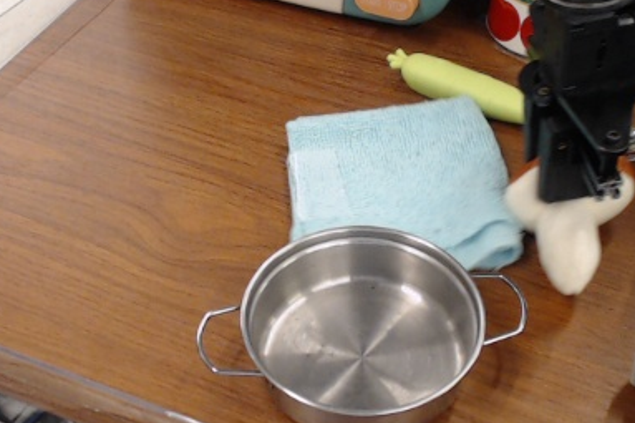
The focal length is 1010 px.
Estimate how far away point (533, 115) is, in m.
0.44
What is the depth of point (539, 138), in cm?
45.2
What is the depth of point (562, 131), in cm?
40.6
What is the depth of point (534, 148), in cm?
45.6
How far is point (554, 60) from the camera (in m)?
0.40
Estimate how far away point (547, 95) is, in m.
0.43
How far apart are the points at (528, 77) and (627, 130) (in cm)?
6.6
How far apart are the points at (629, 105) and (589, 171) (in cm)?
3.0
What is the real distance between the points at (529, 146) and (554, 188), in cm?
3.5
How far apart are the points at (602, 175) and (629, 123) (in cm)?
2.2
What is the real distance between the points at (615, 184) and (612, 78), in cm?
4.3
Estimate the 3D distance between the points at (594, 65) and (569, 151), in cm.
3.6
